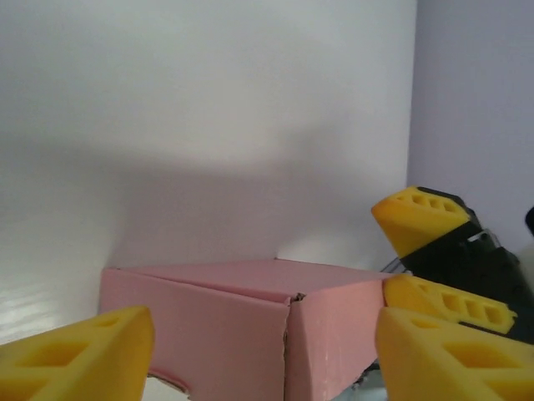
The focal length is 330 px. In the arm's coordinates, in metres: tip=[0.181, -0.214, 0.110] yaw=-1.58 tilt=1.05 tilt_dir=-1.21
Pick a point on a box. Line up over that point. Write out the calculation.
Box: pixel (251, 327)
Where the gripper would land: (264, 320)
Error right in the image ≈ 0.002 m
Error up in the image ≈ -0.005 m
Image right, in the arm's axes = (cos(yaw), sin(yaw)) = (cos(-1.58), sin(-1.58)) = (-0.009, -1.000)
Image up, in the arm's axes = (-sin(yaw), cos(yaw)) = (1.000, -0.009)
Move = error right * image right + error up * image up = 0.002 * (-0.009, -1.000) + (-0.005) * (1.000, -0.009) = (-0.005, -0.002) m
New position = tip + move = (0.181, -0.214) + (-0.005, -0.002) = (0.176, -0.216) m
Length of the move = sqrt((-0.005)^2 + (-0.002)^2) = 0.005 m
Lined up already (within 0.02 m)? 0.005 < 0.02, so yes
